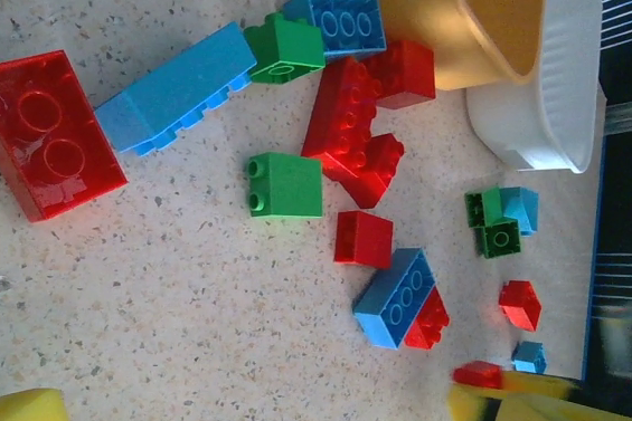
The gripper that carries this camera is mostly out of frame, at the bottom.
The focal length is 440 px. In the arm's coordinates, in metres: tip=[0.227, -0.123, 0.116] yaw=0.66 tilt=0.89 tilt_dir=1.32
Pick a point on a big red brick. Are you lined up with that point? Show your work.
Big red brick: at (39, 132)
Going straight down, the gripper lands at: (92, 345)
Offset right in the picture ≈ -0.026 m
Offset up in the picture ≈ 0.074 m
Picture right, in the arm's axes = (cos(yaw), sin(yaw)) = (cos(0.66), sin(0.66)) = (0.790, 0.613)
Picture up, in the arm's axes = (-sin(yaw), cos(yaw)) = (-0.613, 0.790)
Move = offset right * picture right + offset up * picture up = -0.026 * (0.790, 0.613) + 0.074 * (-0.613, 0.790) = (-0.066, 0.043) m
Goal = tip + move = (0.227, -0.123) + (-0.066, 0.043) = (0.161, -0.080) m
Length of the move = sqrt((-0.066)^2 + 0.043^2) = 0.079 m
Lined up (within 0.02 m)? 0.079 >= 0.02, so no
